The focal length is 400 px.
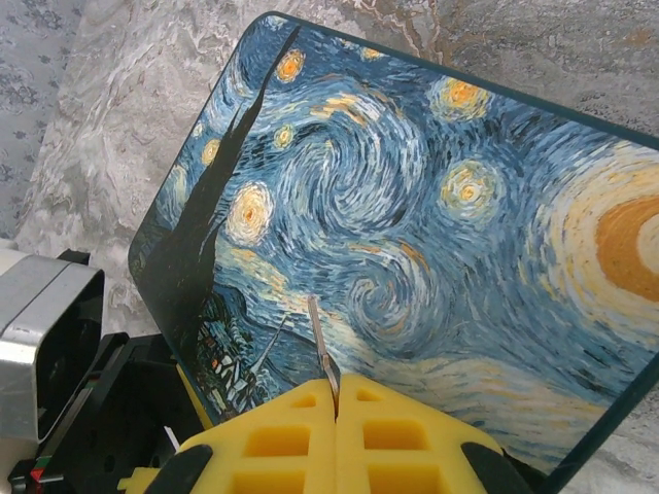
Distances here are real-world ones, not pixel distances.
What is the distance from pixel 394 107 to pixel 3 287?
11.8cm

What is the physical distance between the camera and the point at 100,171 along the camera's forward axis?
403 millimetres

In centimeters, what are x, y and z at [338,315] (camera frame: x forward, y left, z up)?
(10.8, -0.2, -1.8)

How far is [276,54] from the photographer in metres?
0.145

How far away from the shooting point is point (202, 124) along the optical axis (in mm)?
167

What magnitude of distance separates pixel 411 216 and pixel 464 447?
54mm

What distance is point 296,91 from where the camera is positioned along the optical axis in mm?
135

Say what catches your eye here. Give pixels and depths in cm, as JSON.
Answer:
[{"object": "key", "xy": [320, 345], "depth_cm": 10.5}, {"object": "box", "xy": [412, 206], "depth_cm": 10.0}]

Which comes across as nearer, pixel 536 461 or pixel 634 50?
pixel 536 461

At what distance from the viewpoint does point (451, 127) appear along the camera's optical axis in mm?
98

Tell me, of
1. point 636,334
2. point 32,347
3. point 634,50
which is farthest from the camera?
point 634,50

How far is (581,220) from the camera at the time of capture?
7.8cm

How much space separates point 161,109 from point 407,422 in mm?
362

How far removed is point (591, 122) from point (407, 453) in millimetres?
72

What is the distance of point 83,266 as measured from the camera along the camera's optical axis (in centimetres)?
13.0

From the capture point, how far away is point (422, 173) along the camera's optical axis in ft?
0.330

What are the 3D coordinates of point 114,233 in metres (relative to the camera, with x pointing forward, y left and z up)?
(0.357, 0.193, 0.013)

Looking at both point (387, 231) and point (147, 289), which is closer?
point (387, 231)
